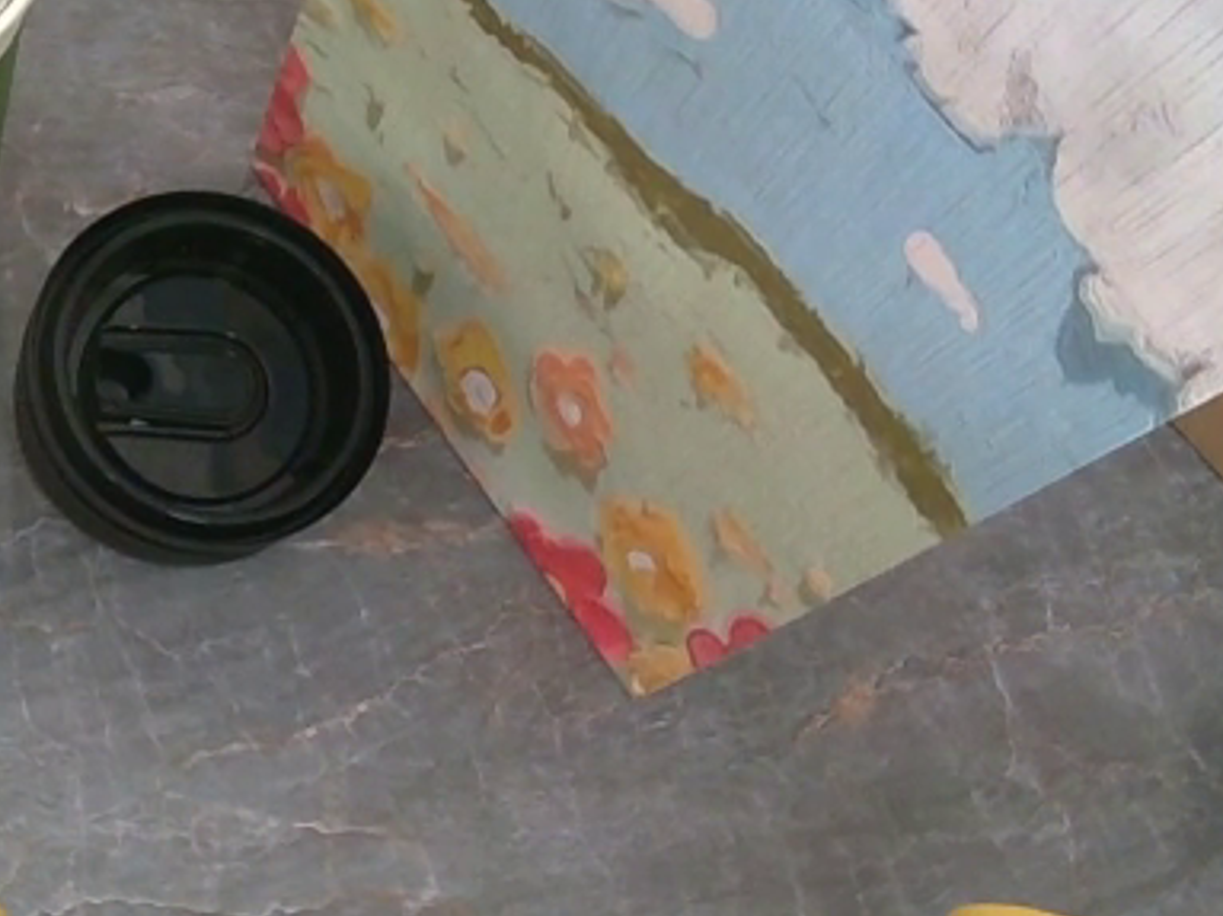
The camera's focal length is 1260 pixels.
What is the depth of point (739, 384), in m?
0.28
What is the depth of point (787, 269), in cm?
25.8
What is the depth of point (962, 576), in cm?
43.9
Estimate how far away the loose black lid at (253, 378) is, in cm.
31.0
